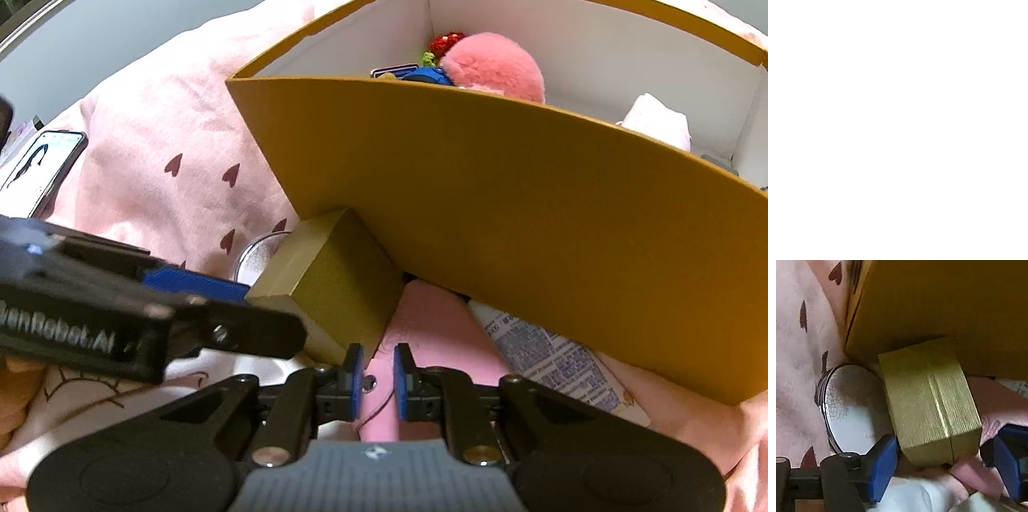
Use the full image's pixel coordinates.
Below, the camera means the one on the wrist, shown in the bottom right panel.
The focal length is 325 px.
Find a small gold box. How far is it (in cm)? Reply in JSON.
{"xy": [932, 402], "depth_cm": 15.9}
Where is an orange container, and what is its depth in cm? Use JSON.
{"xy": [1012, 309], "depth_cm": 17.0}
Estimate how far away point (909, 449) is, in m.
0.147
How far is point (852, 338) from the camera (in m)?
0.182
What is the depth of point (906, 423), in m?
0.153
